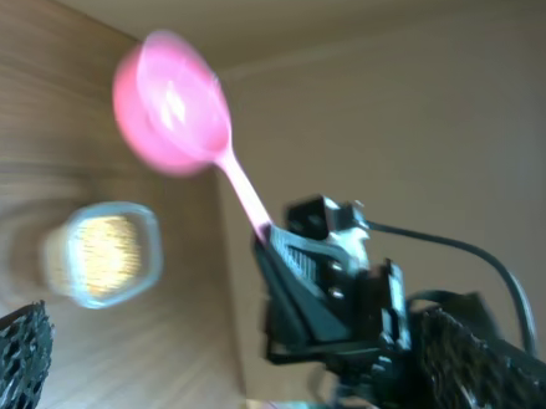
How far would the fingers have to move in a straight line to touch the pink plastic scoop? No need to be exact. around 0.15 metres
